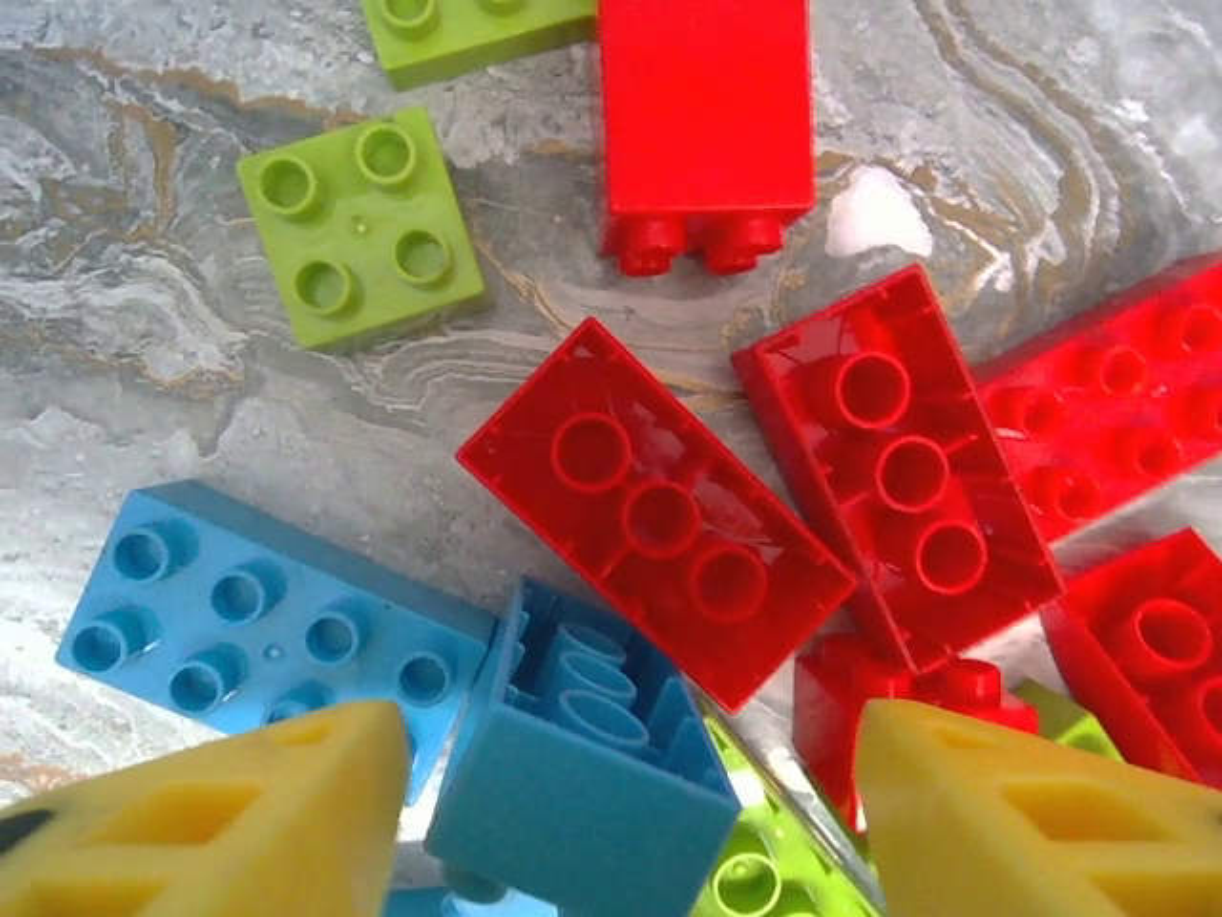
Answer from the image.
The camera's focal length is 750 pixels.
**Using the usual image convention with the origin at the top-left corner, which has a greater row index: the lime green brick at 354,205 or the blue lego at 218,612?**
the blue lego

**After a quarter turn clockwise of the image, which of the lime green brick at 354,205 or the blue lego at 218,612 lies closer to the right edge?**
the lime green brick

